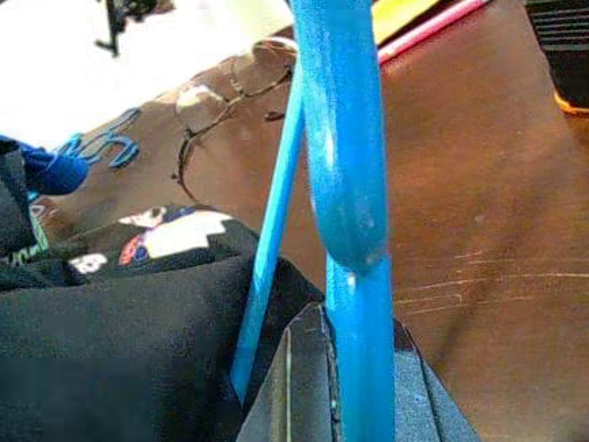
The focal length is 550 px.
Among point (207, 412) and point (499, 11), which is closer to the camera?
point (207, 412)

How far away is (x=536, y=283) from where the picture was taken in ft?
0.675

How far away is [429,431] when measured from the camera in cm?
6.7

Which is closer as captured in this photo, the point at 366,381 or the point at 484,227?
the point at 366,381

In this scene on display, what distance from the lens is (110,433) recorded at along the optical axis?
0.099 meters

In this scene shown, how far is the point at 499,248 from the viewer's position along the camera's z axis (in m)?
0.229

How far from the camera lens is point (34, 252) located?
394mm

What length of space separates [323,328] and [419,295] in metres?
0.159

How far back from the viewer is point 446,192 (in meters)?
0.277

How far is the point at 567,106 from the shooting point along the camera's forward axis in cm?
26.5

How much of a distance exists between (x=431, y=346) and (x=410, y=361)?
0.140m

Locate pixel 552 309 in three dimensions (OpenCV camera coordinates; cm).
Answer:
(9.3, 3.2, 19.3)

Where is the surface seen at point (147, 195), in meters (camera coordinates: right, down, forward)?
(-0.140, -0.025, 0.529)

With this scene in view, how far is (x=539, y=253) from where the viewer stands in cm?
21.5

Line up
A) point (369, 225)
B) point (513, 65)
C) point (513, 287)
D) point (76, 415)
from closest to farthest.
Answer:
point (369, 225), point (76, 415), point (513, 287), point (513, 65)

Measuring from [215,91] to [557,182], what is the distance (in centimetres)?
50.8

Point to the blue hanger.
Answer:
(338, 195)
